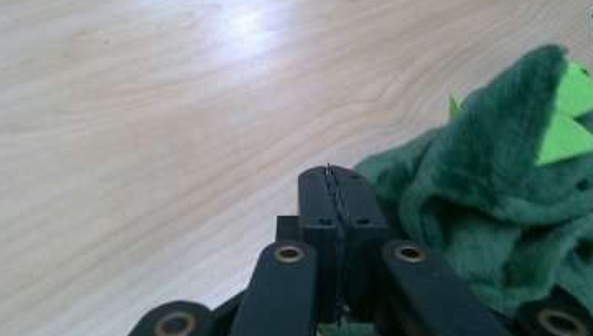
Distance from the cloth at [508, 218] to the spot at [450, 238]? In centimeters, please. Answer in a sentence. The actual distance between the spot at [450, 238] and the cloth at [508, 218] is close to 2.4 centimeters.
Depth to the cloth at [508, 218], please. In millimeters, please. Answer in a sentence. The range from the camera to the cloth at [508, 218] is 145 millimeters.
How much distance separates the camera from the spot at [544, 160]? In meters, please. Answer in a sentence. The spot at [544, 160] appears at a camera distance of 0.138 meters.
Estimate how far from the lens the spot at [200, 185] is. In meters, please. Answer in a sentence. Seen from the camera, the spot at [200, 185] lies at a depth of 0.211 meters.
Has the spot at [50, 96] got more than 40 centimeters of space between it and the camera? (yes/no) no
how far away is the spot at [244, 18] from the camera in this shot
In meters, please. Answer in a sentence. In this image, the depth of the spot at [244, 18] is roughly 0.305 meters.
